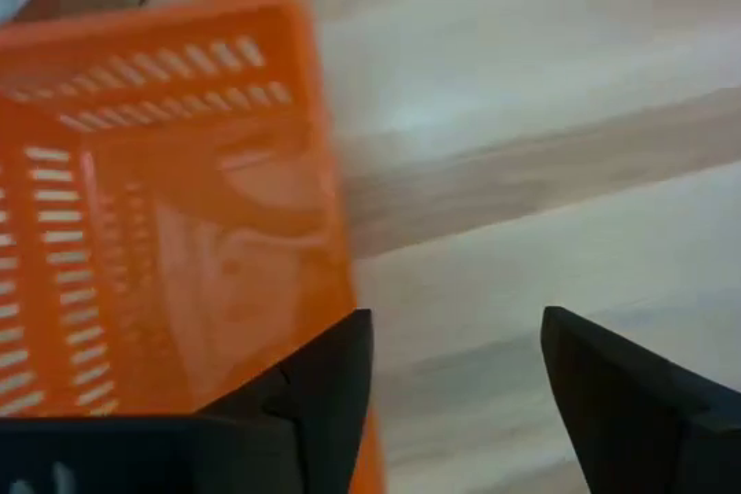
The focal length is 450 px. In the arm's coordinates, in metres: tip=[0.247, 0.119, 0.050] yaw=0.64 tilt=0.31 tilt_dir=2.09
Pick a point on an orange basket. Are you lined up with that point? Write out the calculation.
Orange basket: pixel (151, 218)
Where the gripper would land: (436, 293)
Error right in the picture: about -0.110 m
Error up in the picture: about 0.030 m
Picture right, in the arm's axes = (cos(yaw), sin(yaw)) = (cos(0.64), sin(0.64)) = (0.802, 0.597)
Picture up, in the arm's axes = (-sin(yaw), cos(yaw)) = (-0.597, 0.802)
Move = error right * picture right + error up * picture up = -0.110 * (0.802, 0.597) + 0.030 * (-0.597, 0.802) = (-0.106, -0.042) m
Goal = tip + move = (0.247, 0.119) + (-0.106, -0.042) = (0.141, 0.077) m
Distance to move = sqrt((-0.106)^2 + (-0.042)^2) = 0.114 m
Lined up (within 0.02 m)? 0.114 >= 0.02, so no
